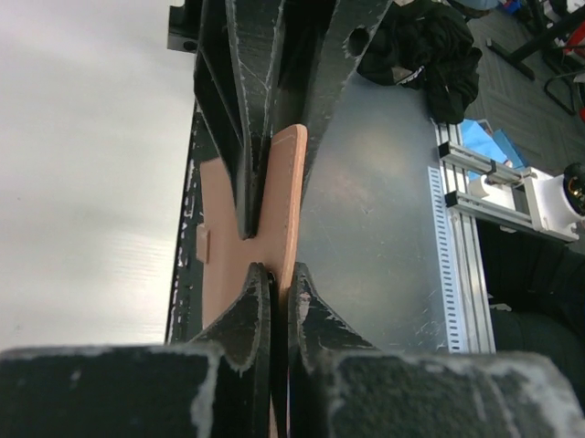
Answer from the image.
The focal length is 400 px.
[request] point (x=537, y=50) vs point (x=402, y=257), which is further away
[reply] point (x=537, y=50)
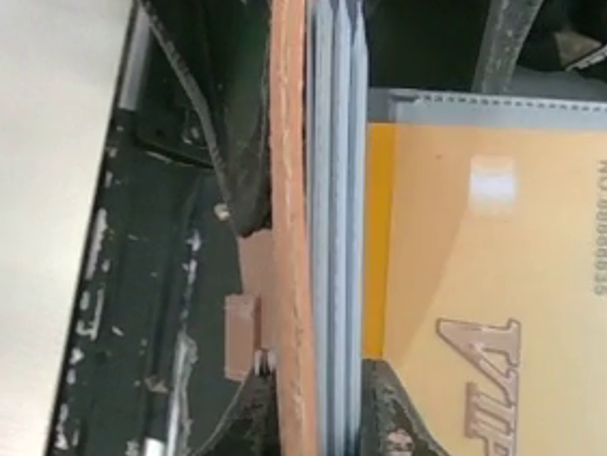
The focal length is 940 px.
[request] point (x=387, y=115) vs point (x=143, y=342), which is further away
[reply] point (x=143, y=342)
